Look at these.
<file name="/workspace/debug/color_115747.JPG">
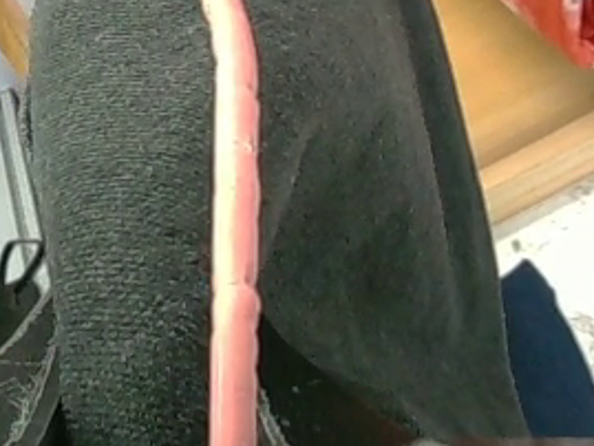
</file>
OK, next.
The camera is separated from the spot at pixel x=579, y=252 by 595 millimetres.
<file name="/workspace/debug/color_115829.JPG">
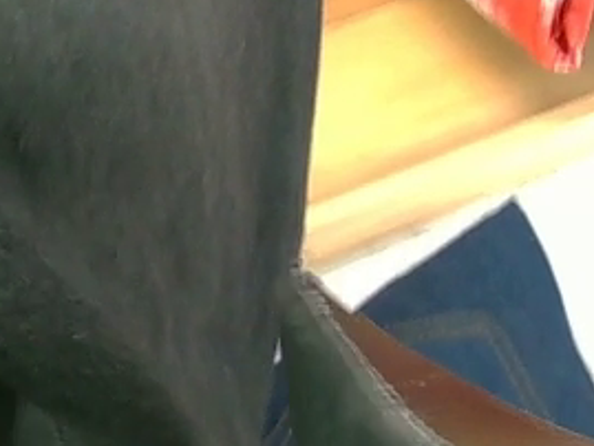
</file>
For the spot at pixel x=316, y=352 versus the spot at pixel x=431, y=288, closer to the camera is the spot at pixel x=316, y=352.
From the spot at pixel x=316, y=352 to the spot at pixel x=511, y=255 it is 337 millimetres.
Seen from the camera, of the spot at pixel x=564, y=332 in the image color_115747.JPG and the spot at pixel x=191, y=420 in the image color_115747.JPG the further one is the spot at pixel x=564, y=332 in the image color_115747.JPG.
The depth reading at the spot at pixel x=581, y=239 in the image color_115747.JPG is 599 millimetres.
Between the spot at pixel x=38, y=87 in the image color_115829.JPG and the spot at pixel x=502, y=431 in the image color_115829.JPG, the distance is 69 millimetres.
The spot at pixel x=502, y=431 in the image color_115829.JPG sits 88 millimetres from the camera.
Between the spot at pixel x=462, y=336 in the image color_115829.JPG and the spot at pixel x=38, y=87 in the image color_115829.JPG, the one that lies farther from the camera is the spot at pixel x=462, y=336 in the image color_115829.JPG.
